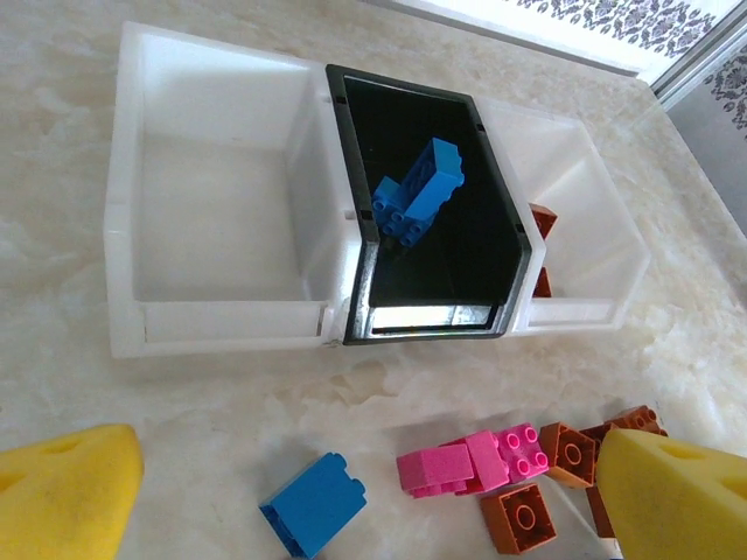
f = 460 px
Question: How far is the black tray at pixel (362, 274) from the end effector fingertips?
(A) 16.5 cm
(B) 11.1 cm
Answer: (A) 16.5 cm

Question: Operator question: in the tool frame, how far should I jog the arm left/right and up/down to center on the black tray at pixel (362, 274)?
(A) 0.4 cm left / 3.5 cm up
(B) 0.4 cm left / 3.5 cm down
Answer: (B) 0.4 cm left / 3.5 cm down

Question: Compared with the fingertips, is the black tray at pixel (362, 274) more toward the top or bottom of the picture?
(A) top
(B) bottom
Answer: (A) top

